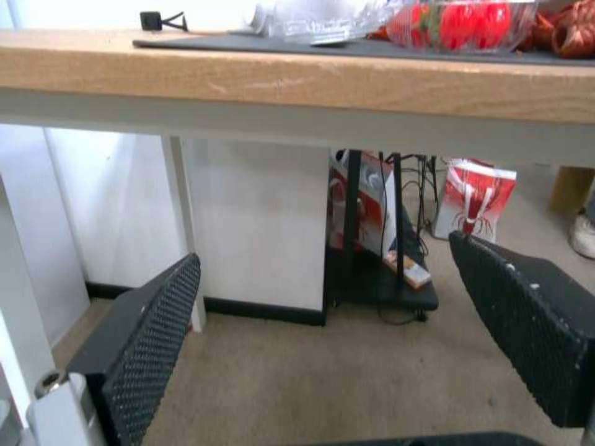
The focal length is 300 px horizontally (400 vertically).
### How far does the camera sit from the point at <212, 350>?
[A] 486 millimetres
[B] 2065 millimetres
[C] 1002 millimetres
C

### distance camera the point at <92, 114>
[A] 73 millimetres
[B] 134 millimetres
[C] 246 millimetres
C

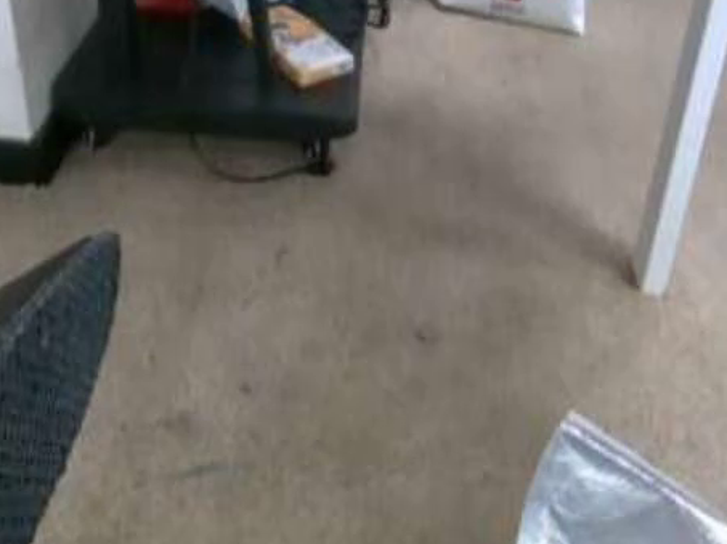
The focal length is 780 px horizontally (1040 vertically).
### How far does the camera sit from the point at <416, 453>?
[A] 780 millimetres
[B] 1574 millimetres
A

### distance camera the point at <156, 479>
[A] 1541 millimetres
[B] 742 millimetres
B

